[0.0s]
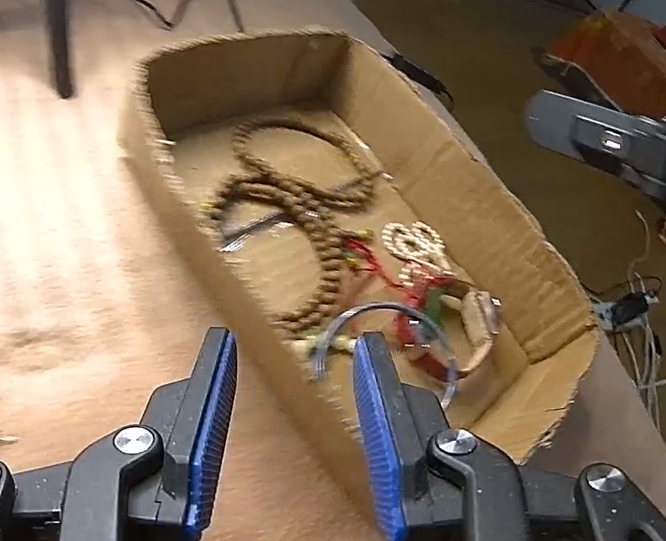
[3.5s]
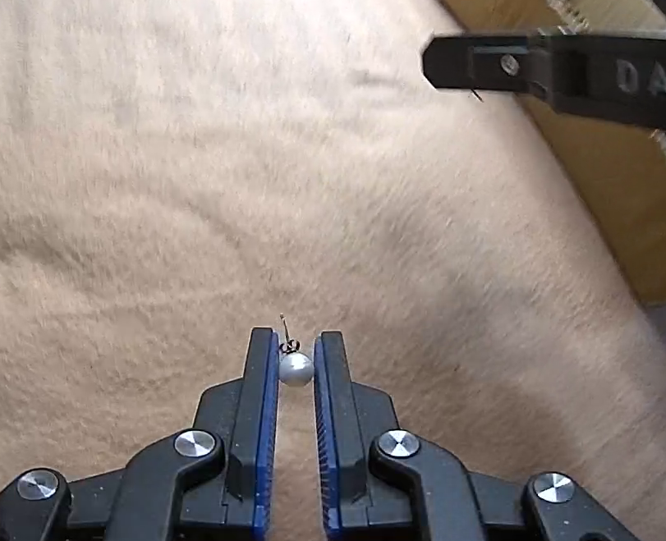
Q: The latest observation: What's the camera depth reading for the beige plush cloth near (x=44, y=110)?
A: 160 millimetres
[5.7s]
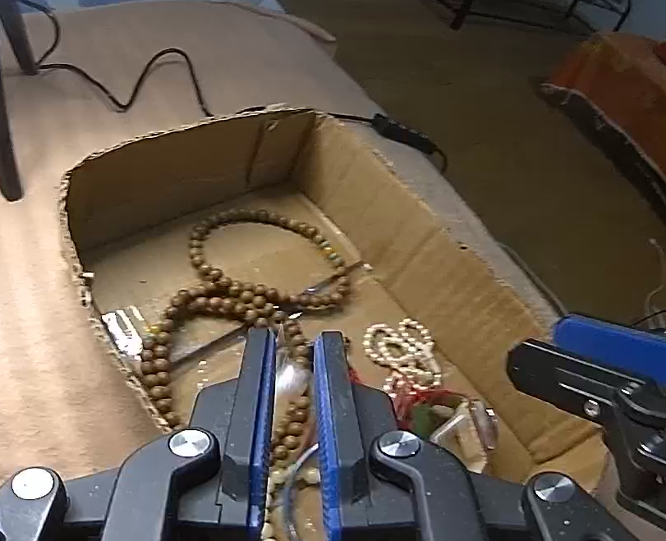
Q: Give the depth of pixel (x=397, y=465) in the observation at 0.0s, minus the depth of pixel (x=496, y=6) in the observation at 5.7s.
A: -1888 millimetres
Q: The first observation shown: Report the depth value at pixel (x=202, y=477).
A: 74 millimetres
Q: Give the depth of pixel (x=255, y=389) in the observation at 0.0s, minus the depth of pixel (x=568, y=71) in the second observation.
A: 155 millimetres
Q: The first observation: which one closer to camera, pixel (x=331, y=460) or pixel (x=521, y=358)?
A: pixel (x=331, y=460)
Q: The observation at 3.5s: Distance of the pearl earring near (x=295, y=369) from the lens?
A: 121 millimetres
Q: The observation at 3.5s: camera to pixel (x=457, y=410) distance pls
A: 173 millimetres
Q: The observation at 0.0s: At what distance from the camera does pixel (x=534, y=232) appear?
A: 291 millimetres
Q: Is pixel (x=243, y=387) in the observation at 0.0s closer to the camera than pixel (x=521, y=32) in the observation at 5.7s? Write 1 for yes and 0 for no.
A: 1
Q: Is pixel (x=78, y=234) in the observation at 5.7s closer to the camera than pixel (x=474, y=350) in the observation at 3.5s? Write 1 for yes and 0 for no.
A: 0
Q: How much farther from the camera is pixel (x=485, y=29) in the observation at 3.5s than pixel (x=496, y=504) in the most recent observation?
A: 181 millimetres
